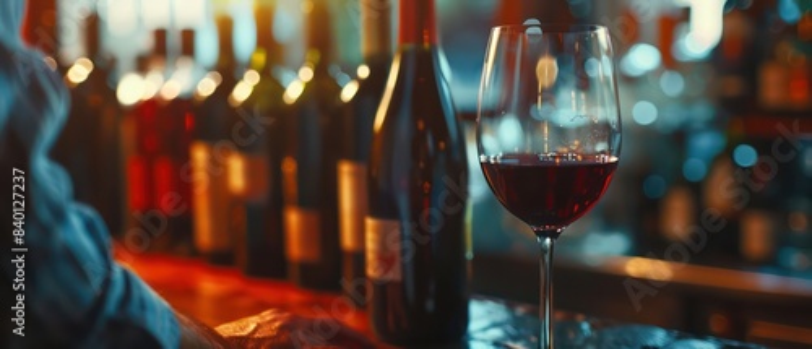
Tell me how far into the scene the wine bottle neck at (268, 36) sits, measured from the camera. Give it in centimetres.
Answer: 146 centimetres
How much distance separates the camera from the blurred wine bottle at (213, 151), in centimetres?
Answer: 146 centimetres
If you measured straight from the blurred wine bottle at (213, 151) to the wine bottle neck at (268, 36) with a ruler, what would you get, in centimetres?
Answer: 14 centimetres
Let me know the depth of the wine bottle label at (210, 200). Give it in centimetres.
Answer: 143 centimetres
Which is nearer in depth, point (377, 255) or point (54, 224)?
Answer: point (54, 224)
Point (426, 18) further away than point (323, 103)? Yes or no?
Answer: no
